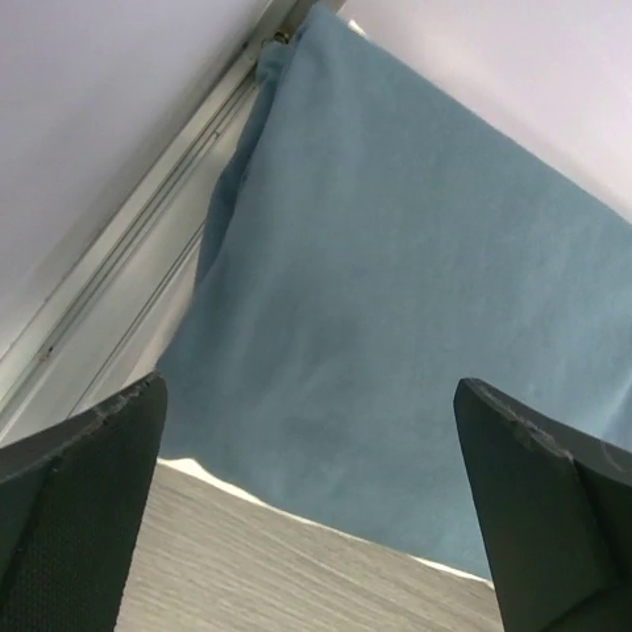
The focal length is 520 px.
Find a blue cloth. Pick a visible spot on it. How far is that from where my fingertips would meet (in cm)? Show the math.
Where the fingertips would meet: pixel (316, 382), depth ~ 14.9 cm
Blue cloth: pixel (395, 256), depth ~ 22.8 cm
Ahead = object depth - fingertip depth = 22.8 - 14.9 = 7.9 cm
Right of the fingertips ~ 3.3 cm
Down from the fingertips ~ -4.6 cm
Total distance = sqrt(ahead**2 + right**2 + down**2) = sqrt(7.9**2 + 3.3**2 + (-4.6)**2) = 9.7 cm
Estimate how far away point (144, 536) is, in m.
0.22
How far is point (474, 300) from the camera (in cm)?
24.3
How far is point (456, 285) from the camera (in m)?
0.24
